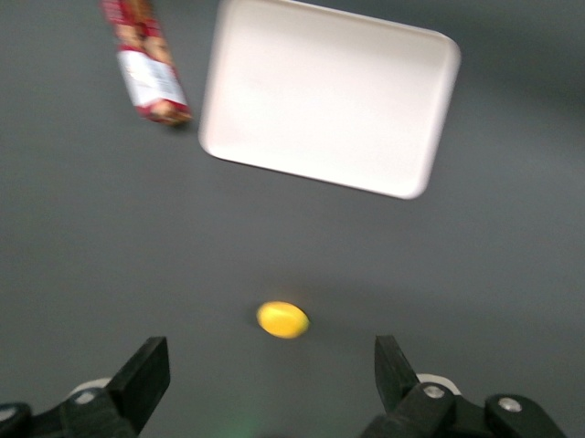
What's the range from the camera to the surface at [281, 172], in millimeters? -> 603mm from the camera.
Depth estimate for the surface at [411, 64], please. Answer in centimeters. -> Maybe 56.8cm.
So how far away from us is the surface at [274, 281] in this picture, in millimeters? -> It's about 635mm away.
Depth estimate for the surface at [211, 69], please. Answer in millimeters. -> Roughly 580mm.
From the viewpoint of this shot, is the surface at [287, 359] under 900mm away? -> Yes.
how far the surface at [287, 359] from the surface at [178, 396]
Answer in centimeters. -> 22.5cm
